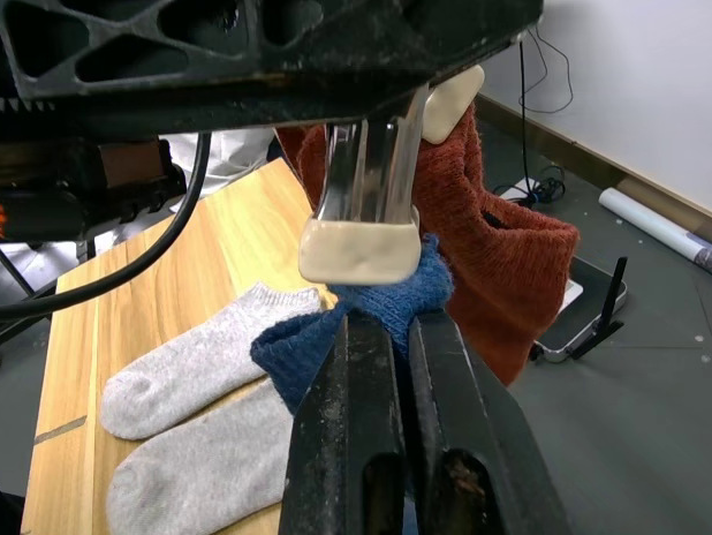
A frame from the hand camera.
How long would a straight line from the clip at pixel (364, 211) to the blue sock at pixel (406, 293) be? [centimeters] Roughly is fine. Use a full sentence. The clip at pixel (364, 211) and the blue sock at pixel (406, 293) sit about 2 cm from each other.
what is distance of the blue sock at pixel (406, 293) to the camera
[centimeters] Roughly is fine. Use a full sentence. From the viewpoint of this photo, the blue sock at pixel (406, 293) is 9 cm away.
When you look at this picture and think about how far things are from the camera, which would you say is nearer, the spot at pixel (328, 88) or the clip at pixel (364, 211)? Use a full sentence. Between the spot at pixel (328, 88) and the clip at pixel (364, 211), the one closer to the camera is the spot at pixel (328, 88).
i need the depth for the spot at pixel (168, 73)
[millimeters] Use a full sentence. Measured from the camera, the spot at pixel (168, 73) is 66 mm away.
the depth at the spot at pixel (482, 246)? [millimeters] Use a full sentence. The depth of the spot at pixel (482, 246) is 124 mm.
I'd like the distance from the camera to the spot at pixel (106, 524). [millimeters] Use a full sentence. From where the picture was taken, the spot at pixel (106, 524) is about 291 mm away.
